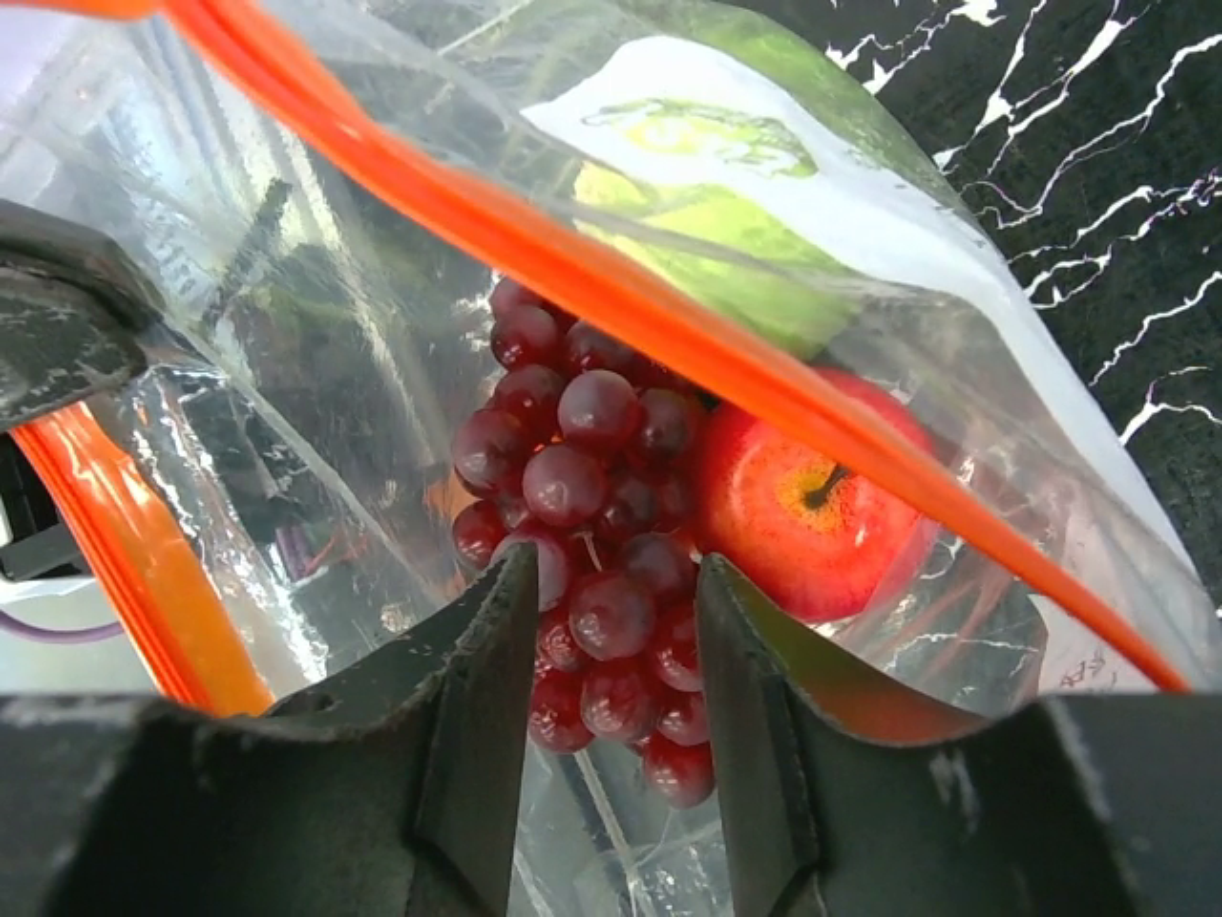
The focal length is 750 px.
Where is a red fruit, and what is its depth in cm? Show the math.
Pixel: (816, 533)
Endpoints: (696, 473), (902, 588)
Span in pixels = √((902 − 696)² + (588 − 473)²) = 236 px
Physical span ≈ 7.3 cm
Distance = focal length × physical span / span in pixels = 750 × 7.3 / 236 = 23.2 cm
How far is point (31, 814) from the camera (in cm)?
3.0
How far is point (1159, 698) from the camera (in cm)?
3.4
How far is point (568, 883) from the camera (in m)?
0.340
